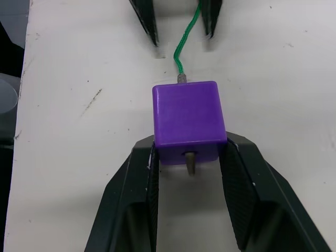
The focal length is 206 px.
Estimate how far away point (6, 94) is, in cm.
26.2
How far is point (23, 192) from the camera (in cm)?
9.9
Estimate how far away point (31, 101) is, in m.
0.12
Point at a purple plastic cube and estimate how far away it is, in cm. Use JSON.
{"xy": [188, 121], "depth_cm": 8.2}
